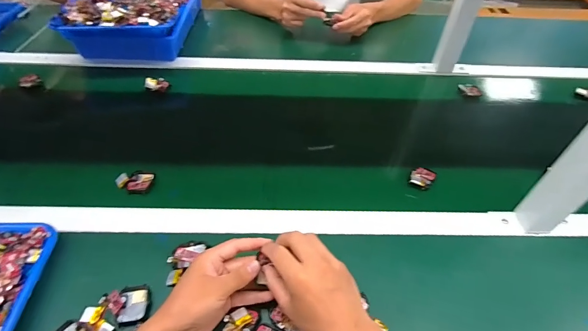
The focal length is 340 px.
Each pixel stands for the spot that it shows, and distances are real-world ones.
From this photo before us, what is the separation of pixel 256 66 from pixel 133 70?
0.301m

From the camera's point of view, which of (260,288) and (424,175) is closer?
(260,288)

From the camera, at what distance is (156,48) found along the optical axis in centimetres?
75.6

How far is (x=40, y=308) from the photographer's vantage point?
0.392 metres

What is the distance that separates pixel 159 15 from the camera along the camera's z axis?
2.374ft

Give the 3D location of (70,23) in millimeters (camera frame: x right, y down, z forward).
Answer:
(-442, -281, 677)

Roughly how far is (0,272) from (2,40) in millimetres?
658

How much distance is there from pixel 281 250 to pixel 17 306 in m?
0.305

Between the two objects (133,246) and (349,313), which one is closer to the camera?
(349,313)

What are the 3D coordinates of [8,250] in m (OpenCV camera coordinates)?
(-0.360, 0.107, 0.432)

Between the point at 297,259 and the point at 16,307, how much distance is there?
1.049 feet

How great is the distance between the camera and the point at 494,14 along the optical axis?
2204 millimetres

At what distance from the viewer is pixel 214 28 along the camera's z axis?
925 millimetres

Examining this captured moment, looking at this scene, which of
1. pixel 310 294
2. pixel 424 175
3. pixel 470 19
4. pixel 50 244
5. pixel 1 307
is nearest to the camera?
pixel 310 294

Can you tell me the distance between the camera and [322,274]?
33.7 cm

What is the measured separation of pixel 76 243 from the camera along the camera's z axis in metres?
0.448

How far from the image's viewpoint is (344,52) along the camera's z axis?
936 mm

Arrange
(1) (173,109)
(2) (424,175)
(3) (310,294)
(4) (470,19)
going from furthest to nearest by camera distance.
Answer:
1. (1) (173,109)
2. (4) (470,19)
3. (2) (424,175)
4. (3) (310,294)

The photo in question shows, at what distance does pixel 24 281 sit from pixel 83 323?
0.318ft

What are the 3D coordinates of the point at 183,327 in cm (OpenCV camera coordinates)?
(-11.2, 16.4, 34.6)

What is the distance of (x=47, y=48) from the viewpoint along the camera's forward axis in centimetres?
92.0

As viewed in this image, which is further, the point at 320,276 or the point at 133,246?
the point at 133,246

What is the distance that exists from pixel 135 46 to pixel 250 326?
2.127 ft
